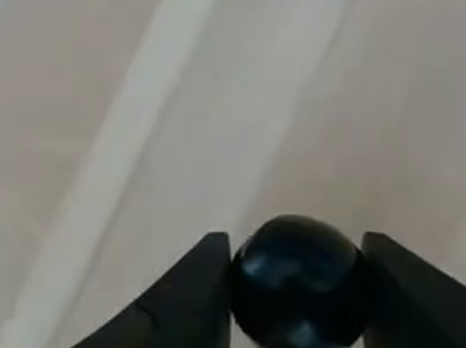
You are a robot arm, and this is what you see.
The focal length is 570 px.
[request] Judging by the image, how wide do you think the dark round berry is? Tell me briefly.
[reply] Measured across, the dark round berry comes to 2.3 cm.
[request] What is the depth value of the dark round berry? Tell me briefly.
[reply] The distance between the lens and the dark round berry is 8.7 cm.
